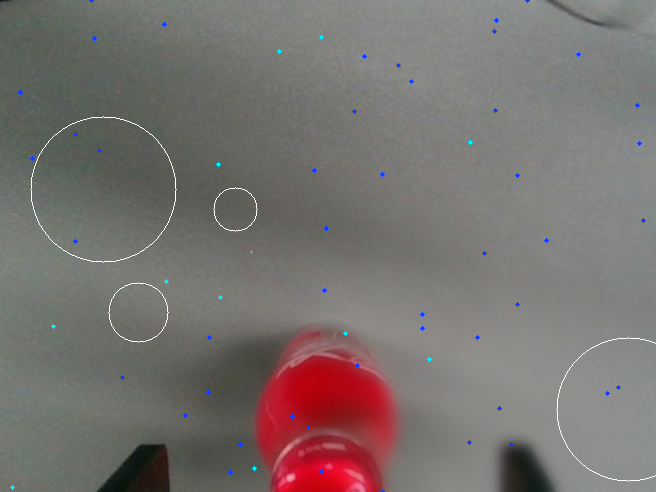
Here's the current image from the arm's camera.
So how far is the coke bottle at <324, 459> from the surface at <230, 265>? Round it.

Roughly 19 centimeters.

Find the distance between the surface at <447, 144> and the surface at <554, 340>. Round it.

Roughly 13 centimeters.

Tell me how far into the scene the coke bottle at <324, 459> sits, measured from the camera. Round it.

Roughly 13 centimeters.

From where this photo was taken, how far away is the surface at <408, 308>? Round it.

Roughly 31 centimeters.

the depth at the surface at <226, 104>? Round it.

Roughly 31 centimeters.

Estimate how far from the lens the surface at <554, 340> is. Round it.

Roughly 31 centimeters.

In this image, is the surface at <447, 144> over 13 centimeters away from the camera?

Yes.

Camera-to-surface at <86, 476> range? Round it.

Roughly 31 centimeters.

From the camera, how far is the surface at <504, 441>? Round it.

Roughly 31 centimeters.

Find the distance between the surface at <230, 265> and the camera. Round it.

Roughly 31 centimeters.

